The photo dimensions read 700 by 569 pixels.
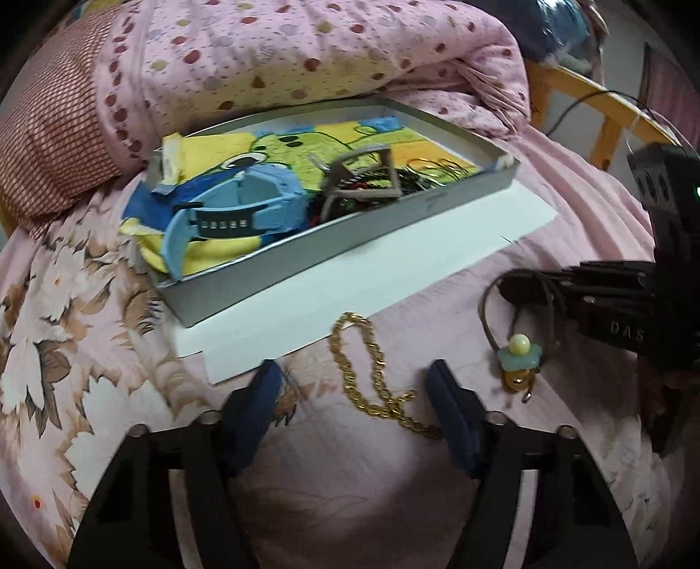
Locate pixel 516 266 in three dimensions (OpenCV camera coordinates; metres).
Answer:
(0.123, -0.022, 0.173)

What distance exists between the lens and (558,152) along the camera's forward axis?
1.091 feet

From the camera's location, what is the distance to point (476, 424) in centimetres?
7.1

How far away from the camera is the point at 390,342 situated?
131 mm

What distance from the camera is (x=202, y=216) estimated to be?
130 millimetres

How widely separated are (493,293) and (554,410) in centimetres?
8.3

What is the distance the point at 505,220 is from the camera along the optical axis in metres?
0.21

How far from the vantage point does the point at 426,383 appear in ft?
0.37

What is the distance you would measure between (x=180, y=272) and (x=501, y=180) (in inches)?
11.14

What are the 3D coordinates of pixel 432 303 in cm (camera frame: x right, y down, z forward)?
(4.6, 0.5, 14.8)

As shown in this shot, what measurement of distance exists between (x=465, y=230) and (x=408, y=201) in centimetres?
6.3

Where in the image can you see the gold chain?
(372, 377)

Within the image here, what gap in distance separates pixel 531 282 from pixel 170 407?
8.28 inches

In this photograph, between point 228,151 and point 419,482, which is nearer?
point 419,482

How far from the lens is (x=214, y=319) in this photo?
135 mm

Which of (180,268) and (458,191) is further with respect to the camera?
(458,191)

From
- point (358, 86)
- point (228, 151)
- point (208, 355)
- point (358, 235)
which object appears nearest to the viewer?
point (208, 355)

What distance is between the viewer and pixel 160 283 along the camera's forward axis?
104 mm
